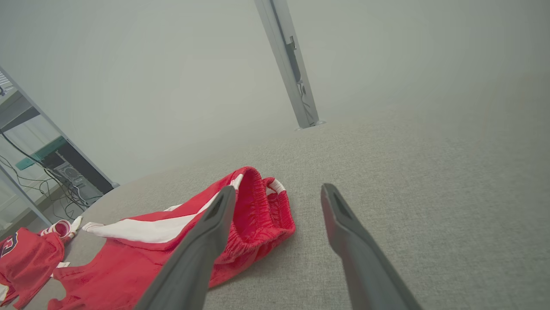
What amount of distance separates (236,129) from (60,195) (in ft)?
6.307

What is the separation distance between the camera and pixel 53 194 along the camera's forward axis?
1740 mm

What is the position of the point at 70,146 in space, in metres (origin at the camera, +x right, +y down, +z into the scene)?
(-1.367, -0.058, 1.389)

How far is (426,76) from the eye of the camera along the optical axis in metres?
0.590

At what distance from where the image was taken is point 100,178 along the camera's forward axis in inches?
61.45

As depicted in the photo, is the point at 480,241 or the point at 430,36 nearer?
the point at 480,241

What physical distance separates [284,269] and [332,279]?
0.044m

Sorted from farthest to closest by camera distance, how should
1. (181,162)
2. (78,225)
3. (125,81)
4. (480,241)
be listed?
(181,162)
(125,81)
(78,225)
(480,241)

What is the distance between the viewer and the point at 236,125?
76.1cm

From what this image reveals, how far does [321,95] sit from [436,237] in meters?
0.568

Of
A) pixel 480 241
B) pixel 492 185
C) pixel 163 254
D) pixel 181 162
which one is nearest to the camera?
pixel 480 241

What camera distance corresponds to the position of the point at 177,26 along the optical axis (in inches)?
24.29

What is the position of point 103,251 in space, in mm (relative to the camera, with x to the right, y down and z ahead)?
(-265, 147, 308)

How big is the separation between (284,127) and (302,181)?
484 mm

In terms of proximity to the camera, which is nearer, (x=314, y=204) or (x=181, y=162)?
(x=314, y=204)

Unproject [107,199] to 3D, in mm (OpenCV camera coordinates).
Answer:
(-424, 113, 523)

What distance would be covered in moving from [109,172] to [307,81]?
982 millimetres

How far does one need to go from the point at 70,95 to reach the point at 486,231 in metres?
1.145

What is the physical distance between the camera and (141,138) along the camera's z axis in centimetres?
84.6

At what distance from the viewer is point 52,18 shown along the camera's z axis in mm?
640

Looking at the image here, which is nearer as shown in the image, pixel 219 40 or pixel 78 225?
pixel 78 225

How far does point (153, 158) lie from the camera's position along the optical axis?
0.899 metres

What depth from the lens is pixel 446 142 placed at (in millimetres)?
248
